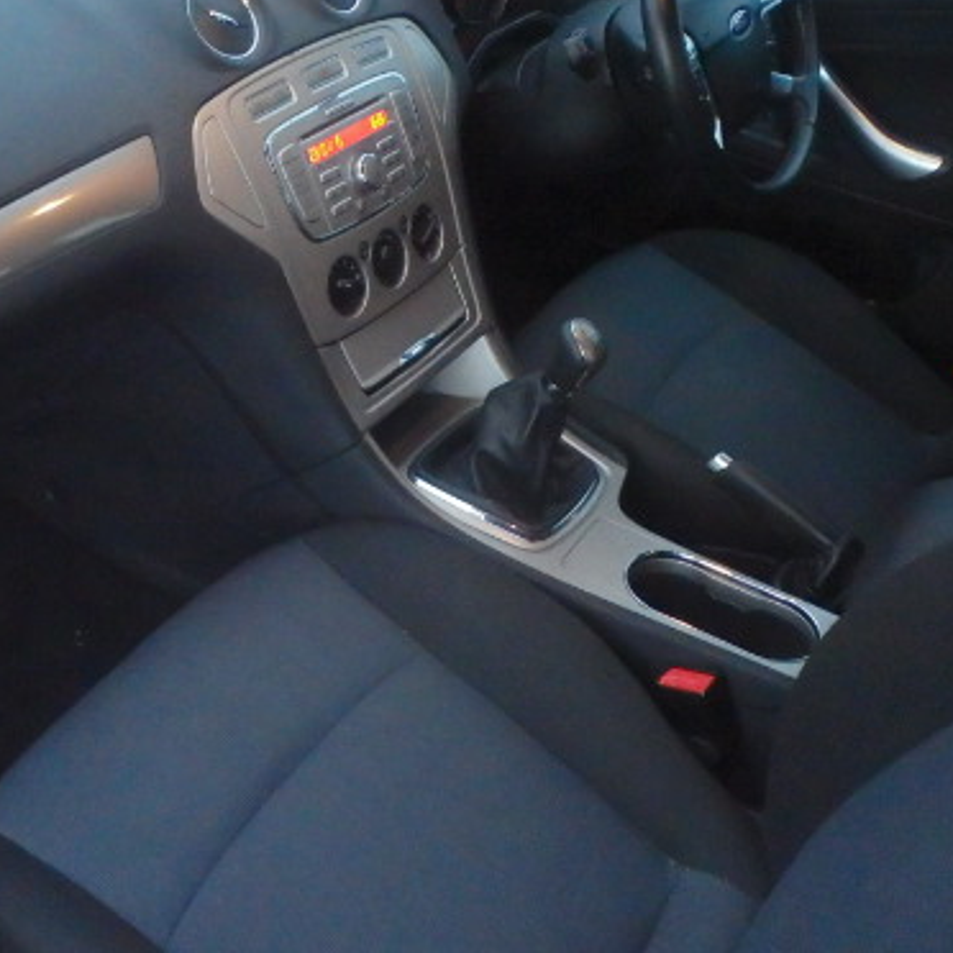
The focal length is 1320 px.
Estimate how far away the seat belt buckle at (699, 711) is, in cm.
109.1
